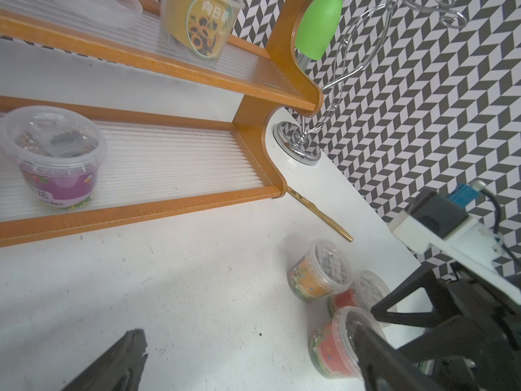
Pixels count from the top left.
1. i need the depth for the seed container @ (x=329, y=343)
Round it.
9 inches.
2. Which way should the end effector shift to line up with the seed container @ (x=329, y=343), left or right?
Right.
